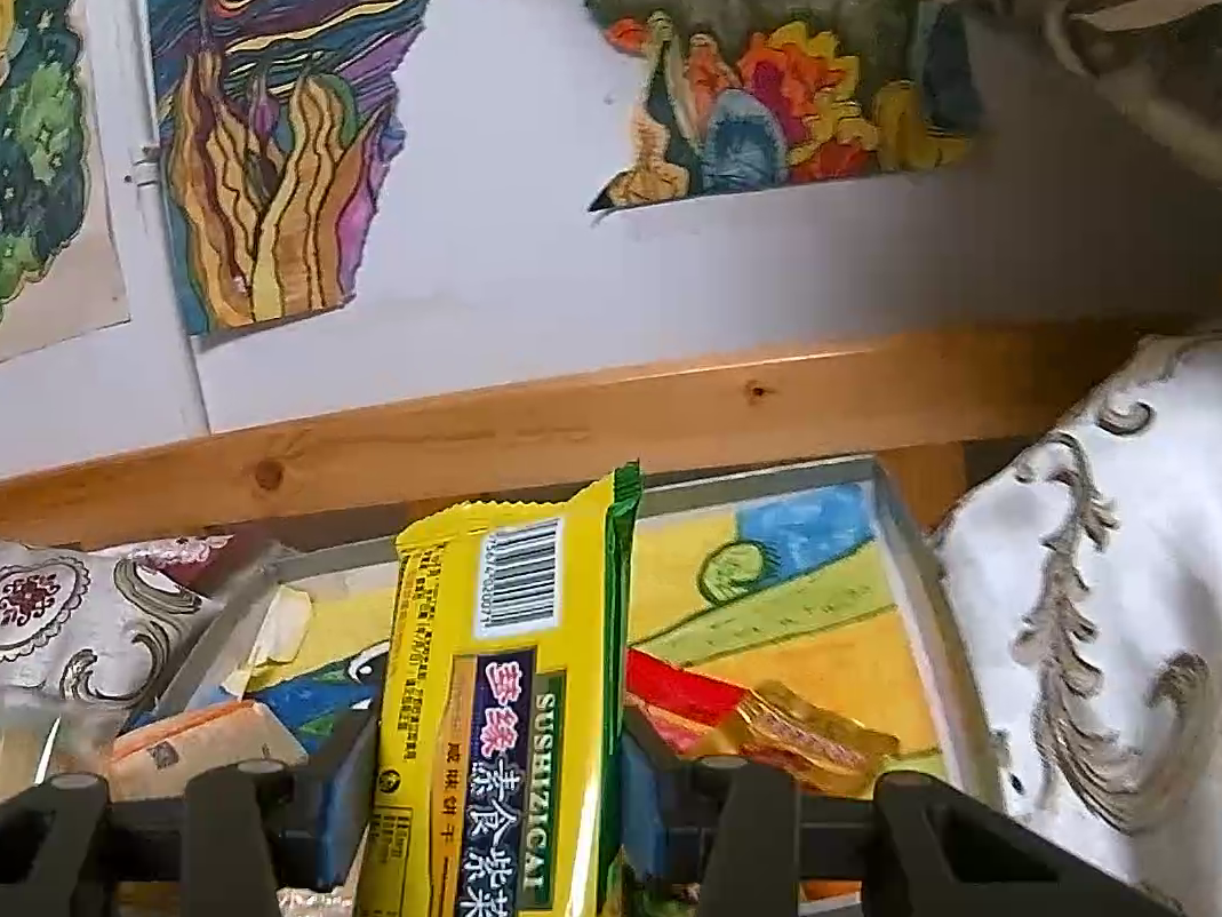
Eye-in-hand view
How wide does the hand have to open to take the barcode at 521,563 in cm? -> Around 1.4 cm
What's the depth to the barcode at 521,563 in cm? -> Around 14.5 cm
Estimate how far the barcode at 521,563 lies from the yellow snack packet at 495,806 in the physical scene. Answer in cm. -> Around 4.3 cm
Camera distance of the yellow snack packet at 495,806 in cm? -> Around 12.0 cm
